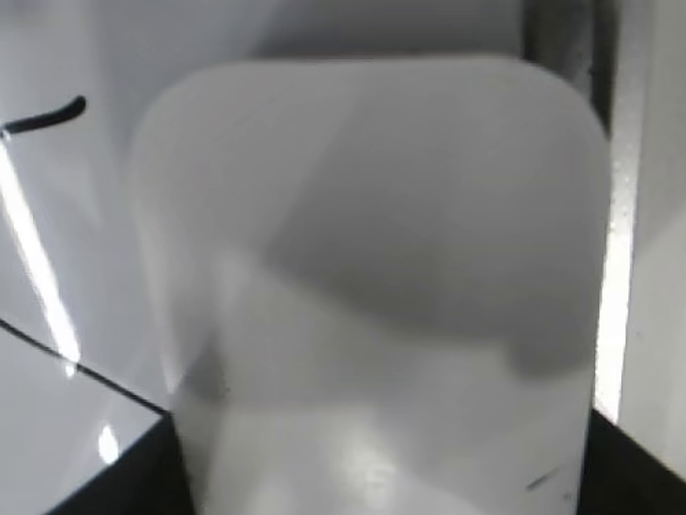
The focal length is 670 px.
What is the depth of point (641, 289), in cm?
12.7
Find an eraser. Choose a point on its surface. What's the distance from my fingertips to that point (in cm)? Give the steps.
Where the fingertips would meet: at (380, 446), depth ≈ 12.1 cm
Eraser: at (370, 344), depth ≈ 9.0 cm
Ahead = object depth − fingertip depth = 9.0 − 12.1 = -3.1 cm
Right of the fingertips ≈ -0.1 cm
Down from the fingertips ≈ -2.0 cm
Straight-line distance = √(ahead² + right² + down²) = √((-3.1)² + (-0.1)² + (-2.0)²) = 3.7 cm
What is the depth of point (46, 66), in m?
0.103
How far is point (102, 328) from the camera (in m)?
0.128
